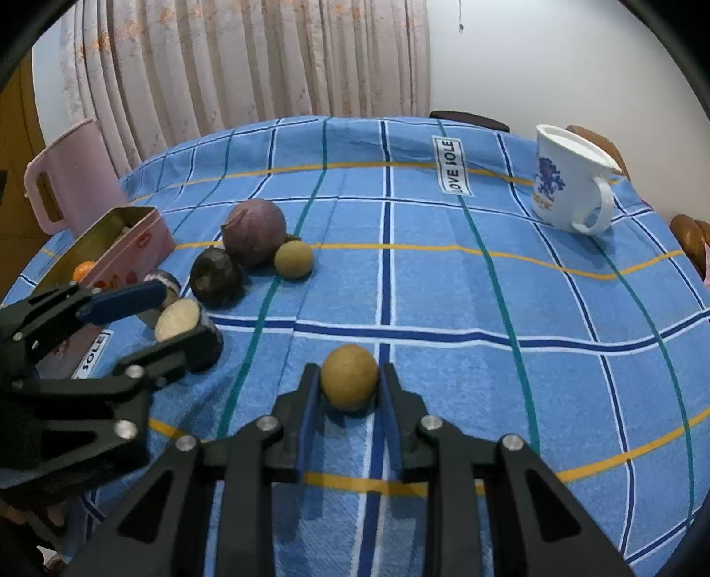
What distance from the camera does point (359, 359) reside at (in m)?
0.111

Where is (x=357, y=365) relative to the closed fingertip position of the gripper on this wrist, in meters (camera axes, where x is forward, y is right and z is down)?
(-0.020, 0.003, -0.011)

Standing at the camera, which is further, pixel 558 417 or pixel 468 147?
pixel 468 147

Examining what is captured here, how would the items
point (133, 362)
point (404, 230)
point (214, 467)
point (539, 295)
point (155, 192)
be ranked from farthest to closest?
1. point (155, 192)
2. point (404, 230)
3. point (539, 295)
4. point (133, 362)
5. point (214, 467)

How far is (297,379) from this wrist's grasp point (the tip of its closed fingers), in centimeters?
2.7

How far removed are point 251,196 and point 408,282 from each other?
0.718ft

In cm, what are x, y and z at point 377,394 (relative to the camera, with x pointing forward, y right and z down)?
(11.8, 1.4, 4.1)

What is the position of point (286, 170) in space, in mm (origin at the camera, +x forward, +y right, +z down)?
(316, -78, -172)

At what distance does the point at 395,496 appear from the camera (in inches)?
3.51

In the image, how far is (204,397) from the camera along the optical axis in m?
0.127

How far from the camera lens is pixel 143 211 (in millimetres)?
220

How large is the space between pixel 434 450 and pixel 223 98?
4.595 ft

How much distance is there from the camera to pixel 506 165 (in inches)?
10.30

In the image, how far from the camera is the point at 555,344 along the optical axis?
12.9cm

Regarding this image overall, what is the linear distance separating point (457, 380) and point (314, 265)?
0.400 ft

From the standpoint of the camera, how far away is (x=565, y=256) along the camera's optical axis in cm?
18.4

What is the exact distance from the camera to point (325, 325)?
155 mm

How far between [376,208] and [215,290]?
0.157 meters

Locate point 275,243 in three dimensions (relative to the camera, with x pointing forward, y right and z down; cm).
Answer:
(17.9, -4.9, -4.1)

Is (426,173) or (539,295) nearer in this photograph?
(539,295)

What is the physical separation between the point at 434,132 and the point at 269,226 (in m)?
0.251

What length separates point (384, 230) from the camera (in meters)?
0.213

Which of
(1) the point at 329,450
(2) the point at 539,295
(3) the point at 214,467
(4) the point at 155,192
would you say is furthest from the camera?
(4) the point at 155,192

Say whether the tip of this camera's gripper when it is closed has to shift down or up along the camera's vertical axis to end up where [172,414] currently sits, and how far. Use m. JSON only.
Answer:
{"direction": "down", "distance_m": 0.025}

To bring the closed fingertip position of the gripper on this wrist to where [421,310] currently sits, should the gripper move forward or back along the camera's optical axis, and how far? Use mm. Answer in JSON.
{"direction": "forward", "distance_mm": 24}

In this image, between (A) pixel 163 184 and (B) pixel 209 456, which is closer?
(B) pixel 209 456

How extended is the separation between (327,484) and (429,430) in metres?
0.056
